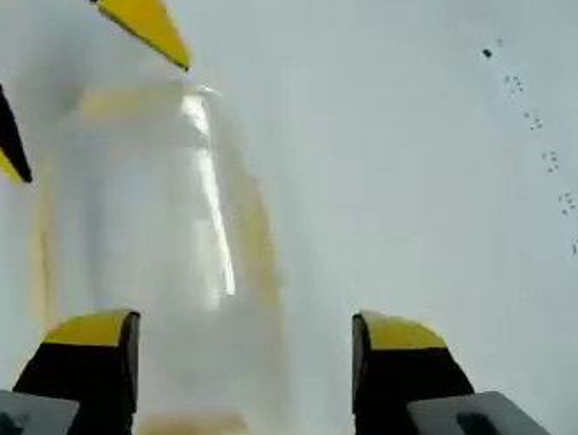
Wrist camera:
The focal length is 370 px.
Q1. In the actual world, pixel (519,253) is how far from pixel (335,55)?
a: 107.2 centimeters
b: 63.7 centimeters
c: 22.6 centimeters
d: 37.9 centimeters
A1. c: 22.6 centimeters

Q2. Which is closer: pixel (463,211), pixel (349,388)?
a: pixel (349,388)
b: pixel (463,211)
A2. a: pixel (349,388)

Q3. How far away does pixel (342,372) sit from the point where this was shot?
a: 43.1 centimeters
b: 22.4 centimeters
c: 6.1 centimeters
d: 11.7 centimeters
A3. b: 22.4 centimeters

Q4. From the camera, how far is pixel (354,225)?
a: 12.9 centimeters
b: 25.1 centimeters
A4. b: 25.1 centimeters

Q5. i need the depth for pixel (335,55)
a: 28.8 centimeters
b: 6.1 centimeters
c: 10.2 centimeters
d: 17.1 centimeters
A5. a: 28.8 centimeters

